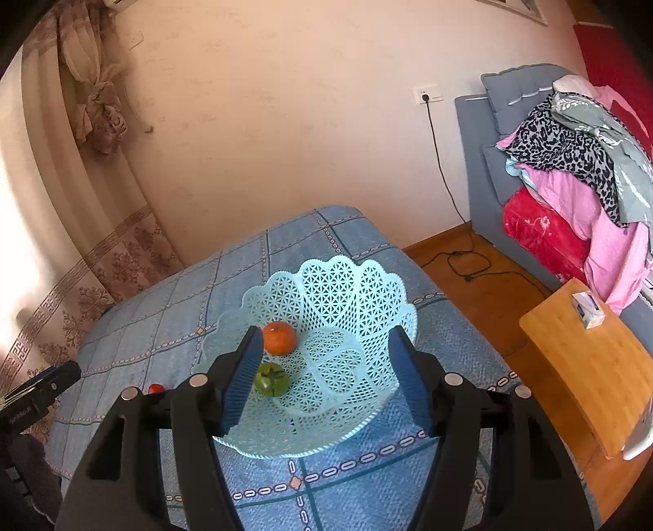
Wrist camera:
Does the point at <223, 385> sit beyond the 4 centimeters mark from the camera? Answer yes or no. Yes.
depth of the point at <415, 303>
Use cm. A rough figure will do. ~26 centimeters.
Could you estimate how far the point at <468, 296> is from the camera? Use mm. ~1085 millimeters.
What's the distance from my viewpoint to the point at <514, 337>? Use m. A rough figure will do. ~0.81 meters.
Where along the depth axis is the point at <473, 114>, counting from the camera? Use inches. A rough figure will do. ~39 inches.
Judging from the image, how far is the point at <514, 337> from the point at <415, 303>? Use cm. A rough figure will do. ~93 centimeters.
